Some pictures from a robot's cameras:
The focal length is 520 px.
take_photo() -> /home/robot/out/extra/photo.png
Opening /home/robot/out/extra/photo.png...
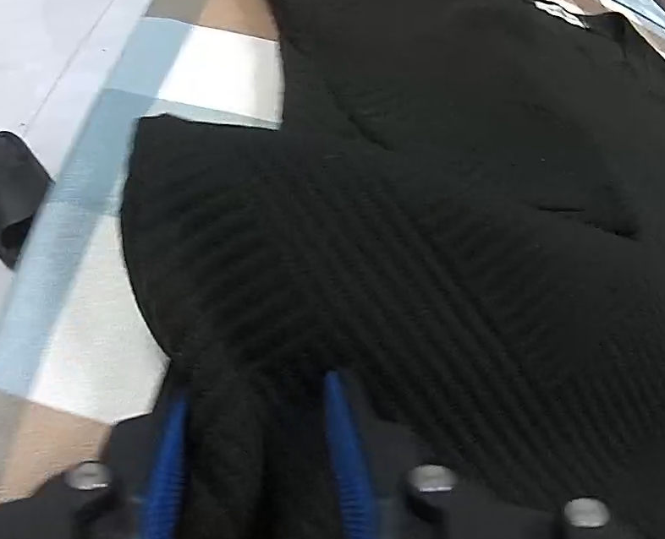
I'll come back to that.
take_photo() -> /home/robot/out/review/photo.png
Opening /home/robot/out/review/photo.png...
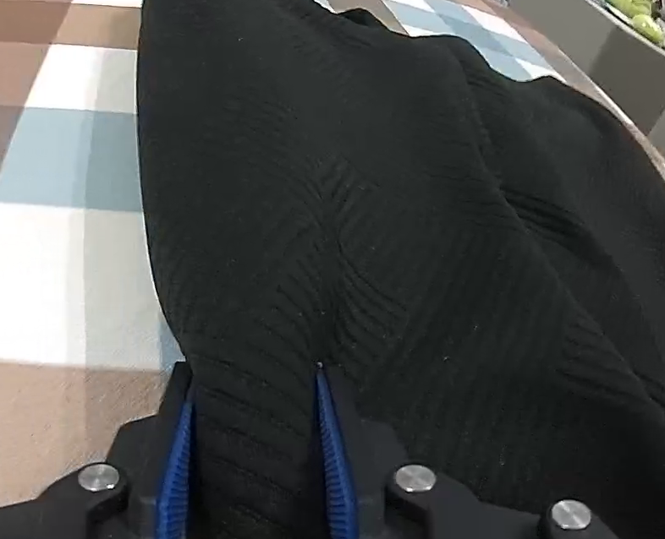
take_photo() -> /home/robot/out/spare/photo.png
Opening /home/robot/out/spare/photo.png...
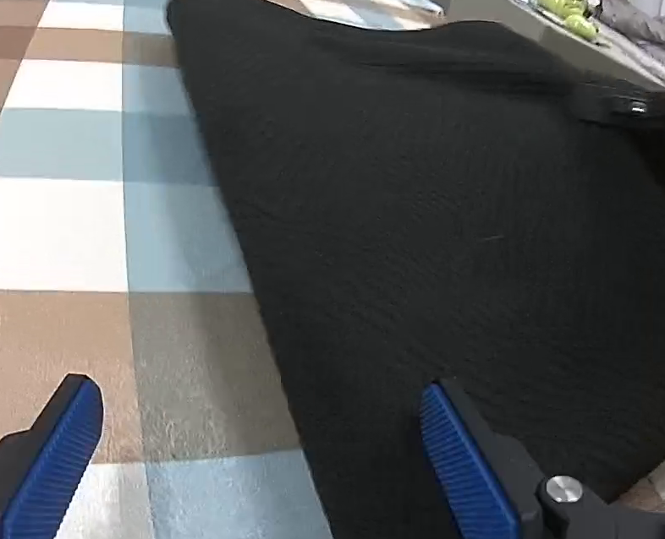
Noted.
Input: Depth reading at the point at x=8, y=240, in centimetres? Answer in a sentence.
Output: From the lens, the point at x=8, y=240 is about 15.4 centimeters away.
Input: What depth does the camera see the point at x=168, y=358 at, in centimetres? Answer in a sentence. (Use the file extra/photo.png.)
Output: The camera is separated from the point at x=168, y=358 by 11.6 centimeters.
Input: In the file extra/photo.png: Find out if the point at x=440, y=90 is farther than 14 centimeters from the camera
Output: Yes
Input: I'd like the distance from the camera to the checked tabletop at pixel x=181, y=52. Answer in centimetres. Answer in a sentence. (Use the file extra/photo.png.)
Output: Along the camera's viewing axis, the checked tabletop at pixel x=181, y=52 is 20.1 centimeters out.
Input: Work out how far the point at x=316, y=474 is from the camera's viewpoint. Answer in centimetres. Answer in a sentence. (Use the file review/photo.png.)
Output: The point at x=316, y=474 lies at roughly 11.0 centimeters from the camera.
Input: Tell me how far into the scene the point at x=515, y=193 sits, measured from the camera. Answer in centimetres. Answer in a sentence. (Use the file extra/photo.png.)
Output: The distance from the camera to the point at x=515, y=193 is 19.5 centimeters.
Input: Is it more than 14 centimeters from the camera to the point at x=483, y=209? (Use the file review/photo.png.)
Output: Yes
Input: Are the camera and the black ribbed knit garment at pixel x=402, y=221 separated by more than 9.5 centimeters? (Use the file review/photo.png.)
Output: Yes
